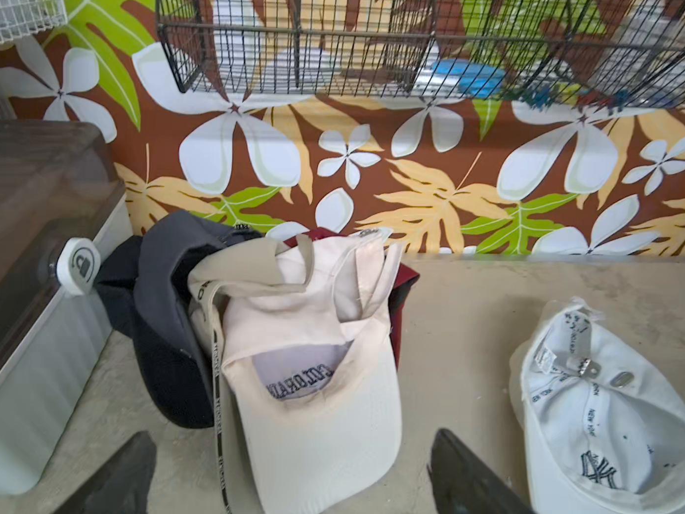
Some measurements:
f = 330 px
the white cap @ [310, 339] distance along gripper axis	17.3 centimeters
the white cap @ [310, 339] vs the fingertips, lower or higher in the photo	higher
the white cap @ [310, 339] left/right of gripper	right
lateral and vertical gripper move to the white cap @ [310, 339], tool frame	right 1.3 centimeters, then down 10.2 centimeters
